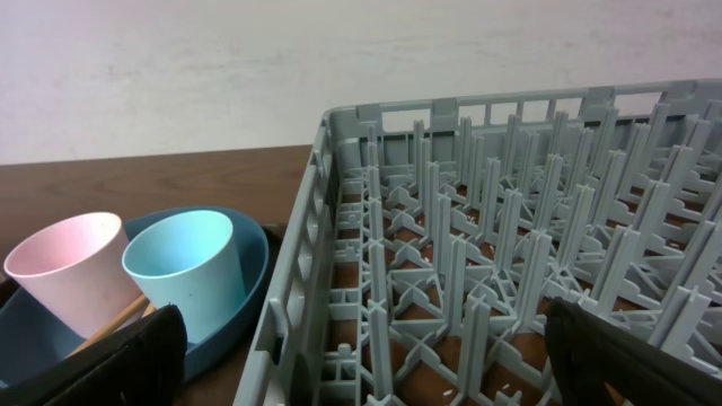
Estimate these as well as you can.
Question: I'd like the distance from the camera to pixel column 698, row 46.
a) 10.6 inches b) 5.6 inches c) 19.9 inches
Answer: c

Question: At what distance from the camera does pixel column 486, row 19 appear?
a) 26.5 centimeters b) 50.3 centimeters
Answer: b

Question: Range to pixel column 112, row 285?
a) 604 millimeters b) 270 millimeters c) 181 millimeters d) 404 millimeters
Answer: b

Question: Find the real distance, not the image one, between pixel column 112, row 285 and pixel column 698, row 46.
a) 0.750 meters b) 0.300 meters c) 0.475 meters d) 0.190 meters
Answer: a

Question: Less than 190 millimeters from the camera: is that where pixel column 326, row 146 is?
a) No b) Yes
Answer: a

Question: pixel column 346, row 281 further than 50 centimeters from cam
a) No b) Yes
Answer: a

